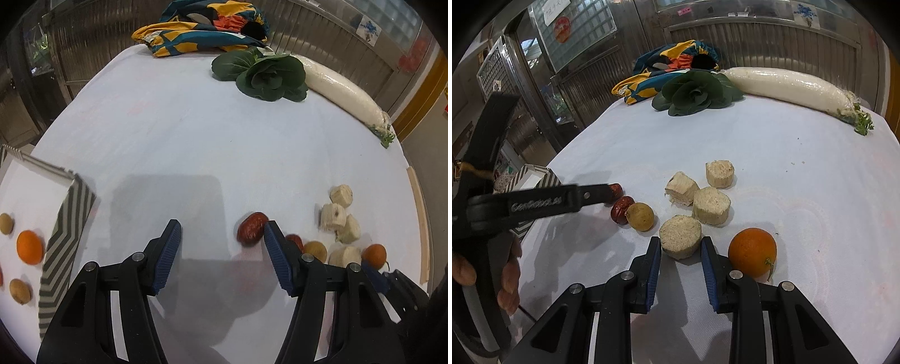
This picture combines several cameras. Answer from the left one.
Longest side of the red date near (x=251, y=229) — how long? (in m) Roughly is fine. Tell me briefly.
Looks like 0.03 m.
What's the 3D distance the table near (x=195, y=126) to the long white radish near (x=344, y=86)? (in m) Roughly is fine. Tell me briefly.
Roughly 0.32 m.
